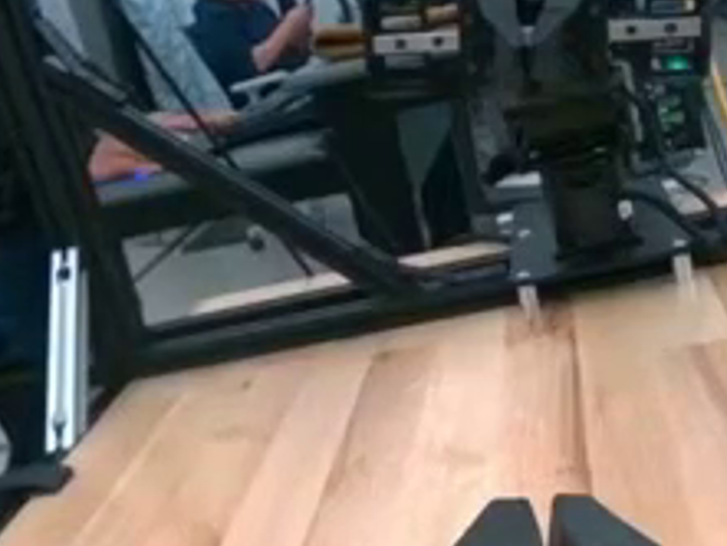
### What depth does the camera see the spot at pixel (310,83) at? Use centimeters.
124.1 centimeters.

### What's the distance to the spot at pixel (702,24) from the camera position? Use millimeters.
557 millimeters.

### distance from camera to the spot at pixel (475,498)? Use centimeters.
50.4 centimeters.

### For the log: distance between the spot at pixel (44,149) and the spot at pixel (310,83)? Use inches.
20.3 inches.

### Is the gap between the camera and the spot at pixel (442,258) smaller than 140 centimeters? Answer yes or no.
Yes.

